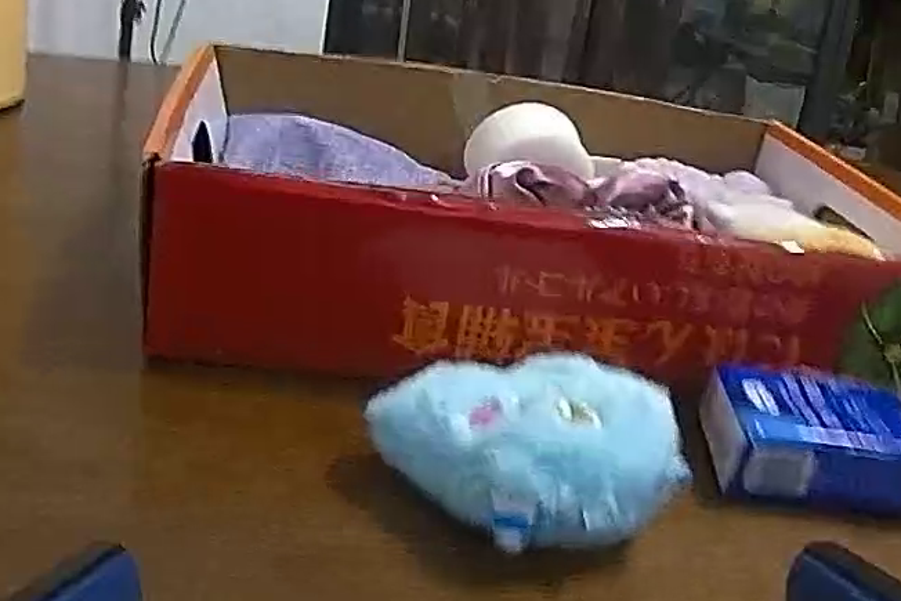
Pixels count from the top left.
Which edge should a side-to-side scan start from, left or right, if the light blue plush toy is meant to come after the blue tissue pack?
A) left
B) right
B)
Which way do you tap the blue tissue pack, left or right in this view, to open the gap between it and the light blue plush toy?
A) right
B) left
A)
